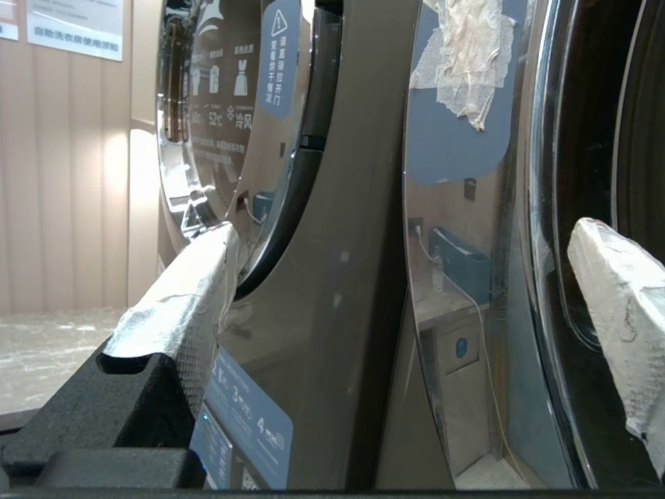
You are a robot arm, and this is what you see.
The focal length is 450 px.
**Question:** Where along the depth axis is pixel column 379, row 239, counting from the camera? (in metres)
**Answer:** Around 0.35 m.

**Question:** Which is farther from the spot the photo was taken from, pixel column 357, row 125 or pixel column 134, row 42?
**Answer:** Pixel column 134, row 42.

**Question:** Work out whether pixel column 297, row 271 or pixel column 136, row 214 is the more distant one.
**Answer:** Pixel column 136, row 214.

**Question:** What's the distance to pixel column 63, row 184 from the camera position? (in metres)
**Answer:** Around 1.33 m.

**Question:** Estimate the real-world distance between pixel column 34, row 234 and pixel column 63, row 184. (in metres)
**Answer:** Around 0.16 m.

